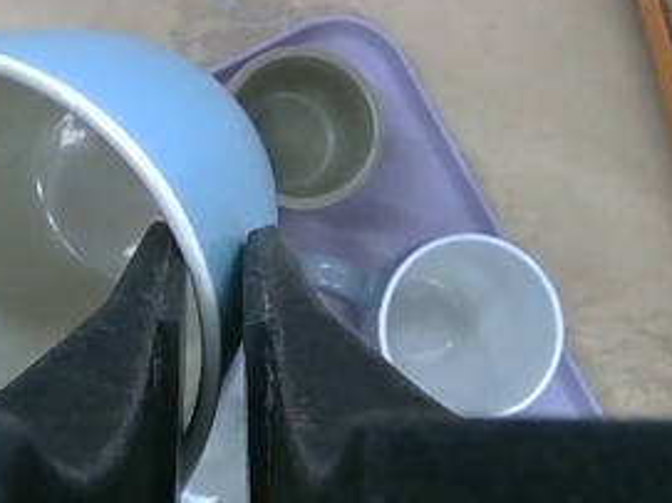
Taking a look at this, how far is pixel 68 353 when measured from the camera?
9.4 centimetres

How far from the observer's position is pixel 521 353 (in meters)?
0.396

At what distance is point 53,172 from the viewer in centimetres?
20.0

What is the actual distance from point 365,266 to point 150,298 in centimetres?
34.2

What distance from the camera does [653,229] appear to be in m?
0.481

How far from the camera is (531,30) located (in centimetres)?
47.2

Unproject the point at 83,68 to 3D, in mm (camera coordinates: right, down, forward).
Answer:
(-34, -25, 127)

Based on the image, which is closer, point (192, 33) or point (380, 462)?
point (380, 462)

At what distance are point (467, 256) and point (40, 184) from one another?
223 mm

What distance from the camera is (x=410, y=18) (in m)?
0.461

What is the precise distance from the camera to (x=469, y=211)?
1.506ft

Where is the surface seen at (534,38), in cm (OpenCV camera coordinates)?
(9.4, -10.3, 47.2)

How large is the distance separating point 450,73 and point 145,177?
1.179 ft

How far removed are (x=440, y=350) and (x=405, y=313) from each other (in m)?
0.023

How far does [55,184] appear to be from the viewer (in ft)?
0.658

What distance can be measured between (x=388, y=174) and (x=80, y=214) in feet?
0.867

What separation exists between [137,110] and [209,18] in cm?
32.8

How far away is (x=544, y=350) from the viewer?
0.379m

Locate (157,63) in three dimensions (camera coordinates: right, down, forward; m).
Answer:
(-0.028, -0.029, 0.149)
